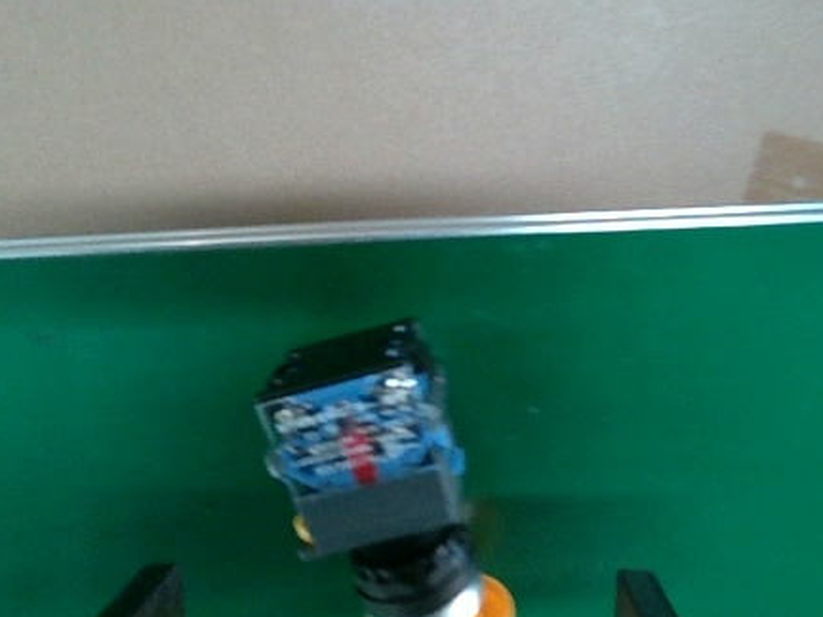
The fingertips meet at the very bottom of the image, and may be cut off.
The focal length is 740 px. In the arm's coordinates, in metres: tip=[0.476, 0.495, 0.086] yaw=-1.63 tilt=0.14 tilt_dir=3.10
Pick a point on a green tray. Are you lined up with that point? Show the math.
Green tray: pixel (799, 421)
Spot straight below the gripper: (405, 589)
Offset right in the image ~ 0.095 m
Offset up in the image ~ 0.030 m
Image right, in the arm's axes = (cos(yaw), sin(yaw)) = (cos(-1.63), sin(-1.63)) = (-0.059, -0.998)
Image up, in the arm's axes = (-sin(yaw), cos(yaw)) = (0.998, -0.059)
Move = offset right * image right + offset up * image up = 0.095 * (-0.059, -0.998) + 0.030 * (0.998, -0.059) = (0.024, -0.097) m
Target = tip + move = (0.476, 0.495) + (0.024, -0.097) = (0.500, 0.398) m
Length of the move = sqrt(0.024**2 + (-0.097)**2) = 0.100 m
Lined up (within 0.02 m)? 0.100 >= 0.02, so no
